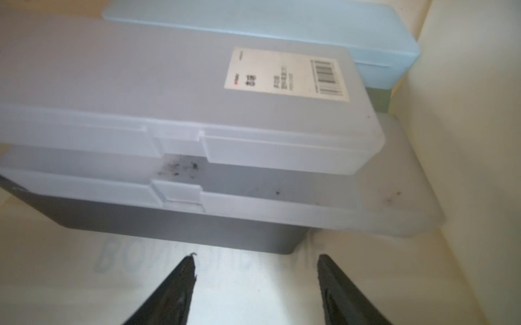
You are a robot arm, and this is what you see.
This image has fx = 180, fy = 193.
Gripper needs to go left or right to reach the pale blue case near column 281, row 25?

The answer is right.

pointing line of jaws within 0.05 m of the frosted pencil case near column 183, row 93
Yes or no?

No.

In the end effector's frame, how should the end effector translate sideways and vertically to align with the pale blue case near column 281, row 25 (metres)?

To center the pale blue case near column 281, row 25 on the tool axis, the gripper moves 0.015 m to the right and 0.109 m up.

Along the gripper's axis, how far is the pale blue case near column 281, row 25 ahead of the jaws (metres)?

About 0.081 m.

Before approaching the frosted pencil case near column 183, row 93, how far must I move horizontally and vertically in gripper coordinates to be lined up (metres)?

Move 0.034 m to the left and 0.077 m up.

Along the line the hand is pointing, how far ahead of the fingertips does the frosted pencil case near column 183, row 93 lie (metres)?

0.025 m or so.

